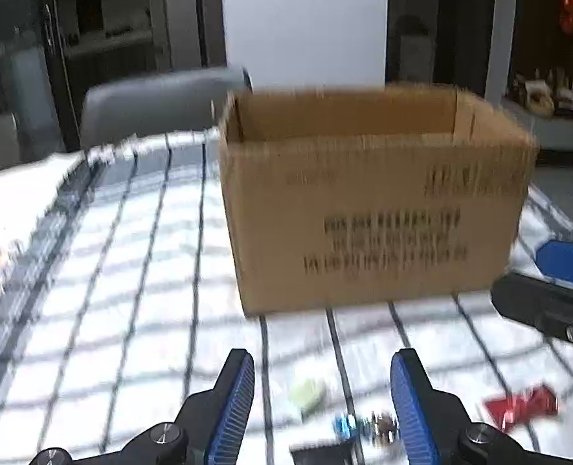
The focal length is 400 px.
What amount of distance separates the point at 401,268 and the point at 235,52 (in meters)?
1.272

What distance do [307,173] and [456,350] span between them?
18.0 centimetres

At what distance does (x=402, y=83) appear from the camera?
3.333 metres

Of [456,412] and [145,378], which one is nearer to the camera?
[456,412]

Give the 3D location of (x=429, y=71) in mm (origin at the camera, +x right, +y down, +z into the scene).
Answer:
(1273, -1497, 3265)

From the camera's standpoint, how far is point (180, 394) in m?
0.269

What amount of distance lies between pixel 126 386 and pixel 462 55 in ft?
10.743

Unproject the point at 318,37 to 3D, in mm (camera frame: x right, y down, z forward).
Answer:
(103, -714, 1329)

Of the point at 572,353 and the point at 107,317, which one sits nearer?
the point at 572,353

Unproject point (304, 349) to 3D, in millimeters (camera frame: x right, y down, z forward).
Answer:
(13, 91, 300)

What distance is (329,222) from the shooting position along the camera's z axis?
27.5 centimetres

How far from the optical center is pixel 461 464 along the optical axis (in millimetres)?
66

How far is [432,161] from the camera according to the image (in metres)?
0.251

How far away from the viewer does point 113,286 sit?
376 mm

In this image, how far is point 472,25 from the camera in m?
2.482

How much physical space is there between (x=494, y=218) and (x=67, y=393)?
0.371 m

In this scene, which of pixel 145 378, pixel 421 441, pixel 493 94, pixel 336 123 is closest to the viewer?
pixel 421 441

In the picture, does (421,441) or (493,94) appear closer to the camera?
(421,441)

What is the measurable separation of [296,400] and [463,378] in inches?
4.94

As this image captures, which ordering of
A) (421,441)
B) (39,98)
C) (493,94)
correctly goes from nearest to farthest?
(421,441) < (39,98) < (493,94)

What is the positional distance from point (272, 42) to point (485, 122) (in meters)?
1.185

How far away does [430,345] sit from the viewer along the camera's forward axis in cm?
29.2

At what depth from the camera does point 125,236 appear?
17.80 inches
